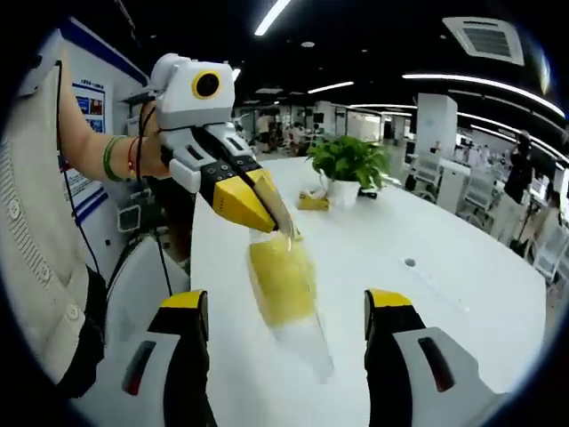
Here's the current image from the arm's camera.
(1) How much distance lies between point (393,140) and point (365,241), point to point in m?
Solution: 5.71 m
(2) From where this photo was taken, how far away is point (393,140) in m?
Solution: 4.85 m
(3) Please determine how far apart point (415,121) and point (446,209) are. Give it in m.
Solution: 3.28 m
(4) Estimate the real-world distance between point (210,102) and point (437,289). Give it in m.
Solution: 0.61 m
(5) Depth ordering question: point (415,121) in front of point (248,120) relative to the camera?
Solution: yes
